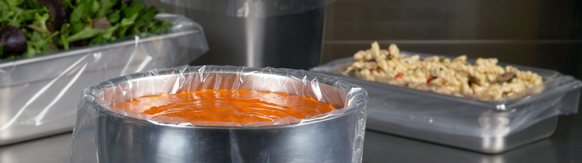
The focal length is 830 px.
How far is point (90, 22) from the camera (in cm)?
106.2
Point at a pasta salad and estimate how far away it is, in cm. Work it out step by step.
Pixel: (444, 73)
Edges: (353, 63), (542, 87)
Apparent size = √((542 − 353)² + (87 − 63)²) = 191 px
Physical size ≈ 25.0 cm
Depth = focal length × physical size / apparent size = 830 × 25.0 / 191 = 108.6 cm
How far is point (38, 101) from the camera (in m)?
0.987
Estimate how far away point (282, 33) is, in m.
1.289
